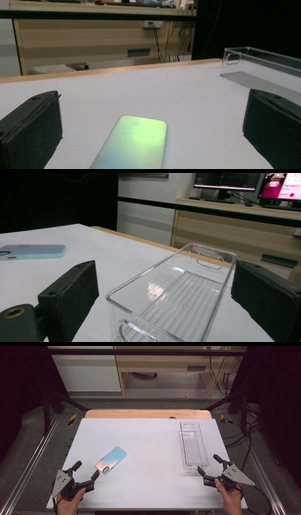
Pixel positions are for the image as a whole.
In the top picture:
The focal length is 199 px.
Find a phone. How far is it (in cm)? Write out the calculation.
Location: (131, 155)
Edges: (97, 155), (162, 163)
Size in pixels = sqrt((162 - 97)^2 + (163 - 155)^2) = 65 px
True size ≈ 7.7 cm
Depth = focal length * true size / size in pixels = 199 * 7.7 / 65 = 23.6 cm
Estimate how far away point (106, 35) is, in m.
1.546
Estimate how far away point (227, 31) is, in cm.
134.3
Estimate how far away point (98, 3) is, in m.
1.504
